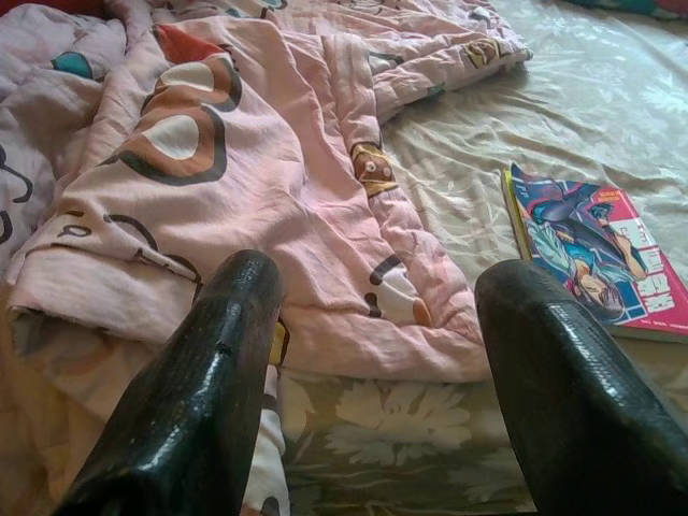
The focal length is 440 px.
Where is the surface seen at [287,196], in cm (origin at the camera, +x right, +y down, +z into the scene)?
(-4.6, -4.9, 33.6)

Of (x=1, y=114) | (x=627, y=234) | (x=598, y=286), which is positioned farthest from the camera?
(x=627, y=234)

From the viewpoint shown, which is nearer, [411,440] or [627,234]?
[411,440]

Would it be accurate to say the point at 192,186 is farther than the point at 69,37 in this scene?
No

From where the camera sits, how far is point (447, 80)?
57.2 centimetres

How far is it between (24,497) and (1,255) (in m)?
0.165

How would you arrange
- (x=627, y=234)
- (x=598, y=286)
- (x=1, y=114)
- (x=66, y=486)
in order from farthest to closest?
(x=627, y=234)
(x=598, y=286)
(x=1, y=114)
(x=66, y=486)

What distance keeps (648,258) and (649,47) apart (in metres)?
0.693

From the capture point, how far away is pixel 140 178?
0.921 feet

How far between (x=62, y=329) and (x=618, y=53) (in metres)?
1.009

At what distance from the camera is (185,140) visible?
0.315 m

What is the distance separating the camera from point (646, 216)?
495 millimetres

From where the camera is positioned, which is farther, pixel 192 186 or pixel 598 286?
pixel 598 286

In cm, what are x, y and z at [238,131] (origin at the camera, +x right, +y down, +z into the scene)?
(-8.9, -10.5, 35.6)

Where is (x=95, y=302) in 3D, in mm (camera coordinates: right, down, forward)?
(-135, 23, 233)

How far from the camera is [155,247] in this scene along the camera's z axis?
26.8 centimetres

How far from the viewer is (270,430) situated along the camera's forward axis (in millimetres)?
288

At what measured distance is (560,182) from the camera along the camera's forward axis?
50.1 centimetres

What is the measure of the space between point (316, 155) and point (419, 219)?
11.9 centimetres

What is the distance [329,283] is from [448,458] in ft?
0.547

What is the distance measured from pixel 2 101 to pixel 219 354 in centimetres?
38.6

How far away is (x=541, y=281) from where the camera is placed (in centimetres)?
8.5

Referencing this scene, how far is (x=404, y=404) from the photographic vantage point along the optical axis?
0.322 m
